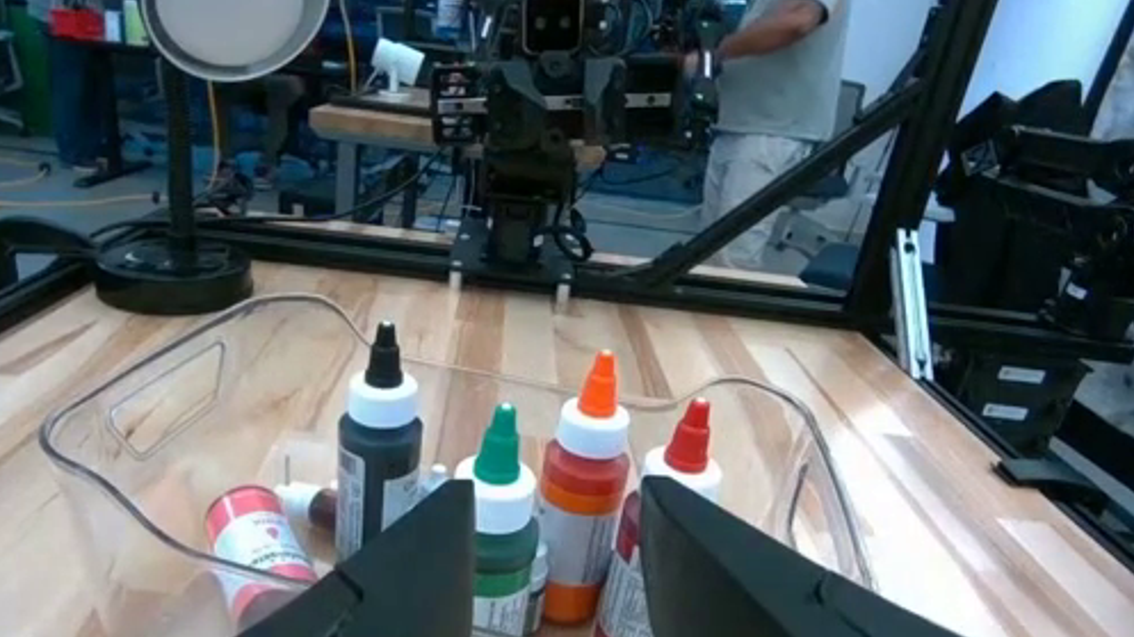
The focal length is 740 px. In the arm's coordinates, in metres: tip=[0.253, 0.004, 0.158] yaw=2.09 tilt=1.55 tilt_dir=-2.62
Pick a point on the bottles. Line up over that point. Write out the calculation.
Bottles: pixel (496, 542)
Where the gripper would land: below the image
Error right in the image ≈ -0.001 m
Error up in the image ≈ 0.116 m
Image right, in the arm's axes = (cos(yaw), sin(yaw)) = (cos(2.09), sin(2.09)) = (-0.496, 0.868)
Image up, in the arm's axes = (-sin(yaw), cos(yaw)) = (-0.868, -0.496)
Move = error right × image right + error up × image up = -0.001 × (-0.496, 0.868) + 0.116 × (-0.868, -0.496) = (-0.100, -0.058) m
Target = tip + move = (0.253, 0.004) + (-0.100, -0.058) = (0.153, -0.054) m
Distance to move = √((-0.100)² + (-0.058)²) = 0.116 m
Already lined up (within 0.02 m)? 0.116 ≥ 0.02, so no
